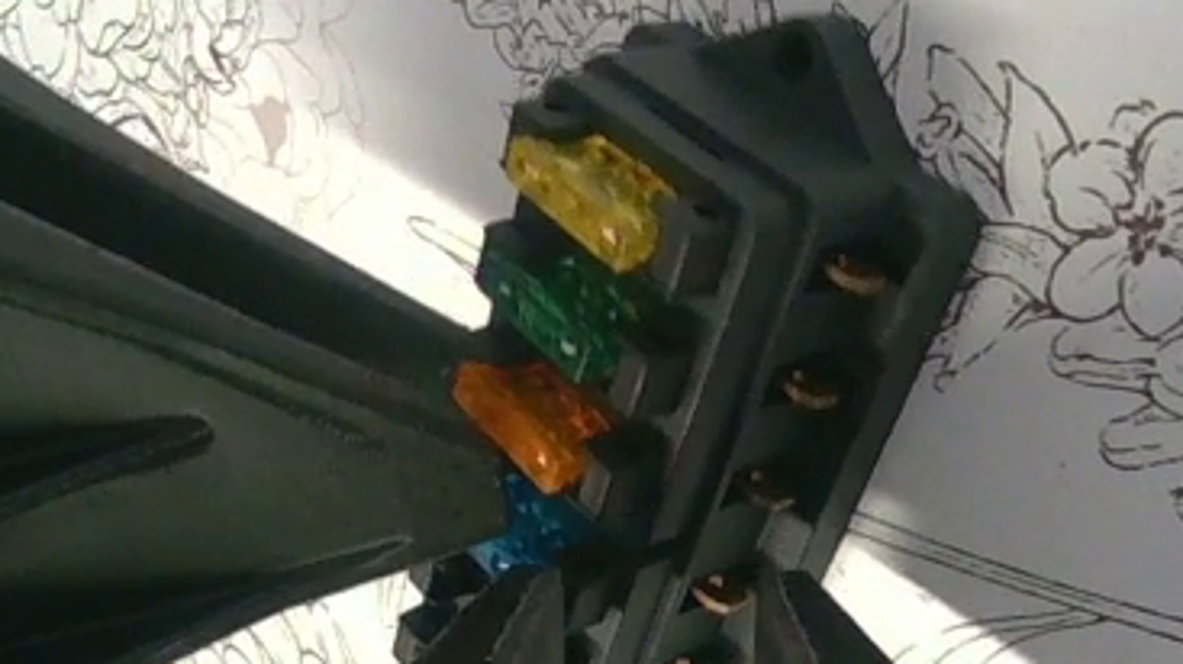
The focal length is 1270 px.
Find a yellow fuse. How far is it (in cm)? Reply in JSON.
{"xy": [588, 185], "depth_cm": 13.3}
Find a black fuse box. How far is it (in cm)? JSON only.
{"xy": [804, 272], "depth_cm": 13.0}
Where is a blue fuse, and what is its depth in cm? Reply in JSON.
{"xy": [546, 523], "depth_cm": 15.1}
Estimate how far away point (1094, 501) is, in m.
0.137
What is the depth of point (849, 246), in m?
0.133
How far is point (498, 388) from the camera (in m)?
0.149
